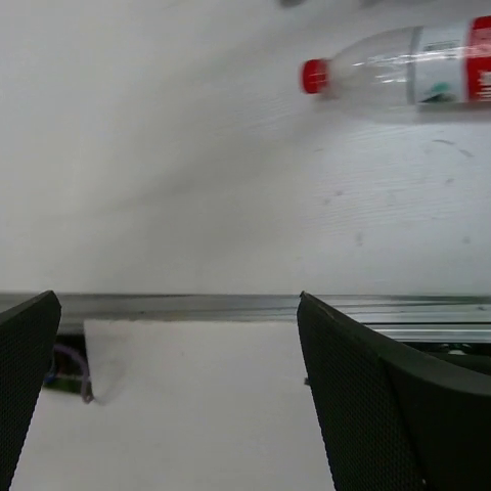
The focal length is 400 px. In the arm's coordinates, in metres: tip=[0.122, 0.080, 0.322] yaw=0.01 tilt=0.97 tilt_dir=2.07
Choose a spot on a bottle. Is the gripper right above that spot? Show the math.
Bottle: pixel (463, 61)
Going straight down, the gripper lands at: (362, 251)
Offset right in the image ≈ 0.081 m
Offset up in the image ≈ 0.151 m
Image right, in the arm's axes = (cos(yaw), sin(yaw)) = (cos(0.01), sin(0.01)) = (1.000, 0.010)
Image up, in the arm's axes = (-sin(yaw), cos(yaw)) = (-0.010, 1.000)
Move = offset right × image right + offset up × image up = 0.081 × (1.000, 0.010) + 0.151 × (-0.010, 1.000) = (0.079, 0.152) m
Goal = tip + move = (0.122, 0.080) + (0.079, 0.152) = (0.201, 0.232) m
Distance to move = √(0.079² + 0.152²) = 0.171 m
Lined up (within 0.02 m)? 0.171 ≥ 0.02, so no
